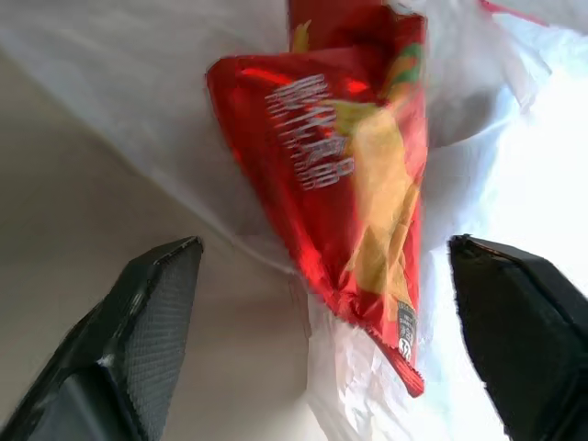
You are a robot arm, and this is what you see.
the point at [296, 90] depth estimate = 96 millimetres.
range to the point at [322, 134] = 91 millimetres.
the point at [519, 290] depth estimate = 71 millimetres.
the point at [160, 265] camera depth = 74 millimetres.
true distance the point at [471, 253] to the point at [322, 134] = 48 millimetres.
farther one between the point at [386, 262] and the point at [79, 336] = The point at [386, 262].
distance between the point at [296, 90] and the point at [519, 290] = 69 millimetres.
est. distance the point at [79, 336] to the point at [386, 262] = 70 millimetres.
